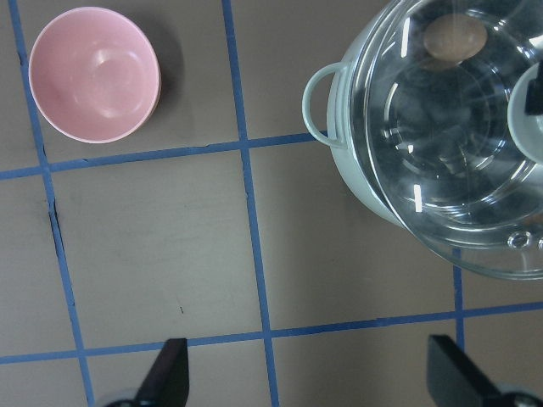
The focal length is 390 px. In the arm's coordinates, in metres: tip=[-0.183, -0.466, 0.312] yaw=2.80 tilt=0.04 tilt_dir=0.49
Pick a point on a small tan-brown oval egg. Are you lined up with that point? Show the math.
Small tan-brown oval egg: pixel (455, 37)
Going straight down, the gripper lands at: (291, 217)
Offset right in the picture ≈ 0.152 m
Offset up in the picture ≈ 0.182 m
Picture right, in the arm's axes = (cos(yaw), sin(yaw)) = (cos(2.80), sin(2.80)) = (-0.942, 0.335)
Picture up, in the arm's axes = (-sin(yaw), cos(yaw)) = (-0.335, -0.942)
Move = offset right × picture right + offset up × picture up = 0.152 × (-0.942, 0.335) + 0.182 × (-0.335, -0.942) = (-0.204, -0.121) m
Goal = tip + move = (-0.183, -0.466) + (-0.204, -0.121) = (-0.387, -0.587) m
Distance to move = √((-0.204)² + (-0.121)²) = 0.237 m
Lined up (within 0.02 m)? 0.237 ≥ 0.02, so no
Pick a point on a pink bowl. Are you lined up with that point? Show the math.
Pink bowl: pixel (95, 71)
Going straight down, the gripper lands at: (291, 217)
Offset right in the picture ≈ -0.218 m
Offset up in the picture ≈ 0.169 m
Picture right, in the arm's axes = (cos(yaw), sin(yaw)) = (cos(2.80), sin(2.80)) = (-0.942, 0.335)
Picture up, in the arm's axes = (-sin(yaw), cos(yaw)) = (-0.335, -0.942)
Move = offset right × picture right + offset up × picture up = -0.218 × (-0.942, 0.335) + 0.169 × (-0.335, -0.942) = (0.149, -0.232) m
Goal = tip + move = (-0.183, -0.466) + (0.149, -0.232) = (-0.034, -0.698) m
Distance to move = √(0.149² + (-0.232)²) = 0.276 m
Lined up (within 0.02 m)? 0.276 ≥ 0.02, so no
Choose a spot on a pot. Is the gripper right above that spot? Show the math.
Pot: pixel (434, 139)
Going straight down, the gripper lands at: (291, 217)
Offset right in the picture ≈ 0.151 m
Offset up in the picture ≈ 0.090 m
Picture right, in the arm's axes = (cos(yaw), sin(yaw)) = (cos(2.80), sin(2.80)) = (-0.942, 0.335)
Picture up, in the arm's axes = (-sin(yaw), cos(yaw)) = (-0.335, -0.942)
Move = offset right × picture right + offset up × picture up = 0.151 × (-0.942, 0.335) + 0.090 × (-0.335, -0.942) = (-0.172, -0.034) m
Goal = tip + move = (-0.183, -0.466) + (-0.172, -0.034) = (-0.355, -0.500) m
Distance to move = √((-0.172)² + (-0.034)²) = 0.175 m
Lined up (within 0.02 m)? 0.175 ≥ 0.02, so no
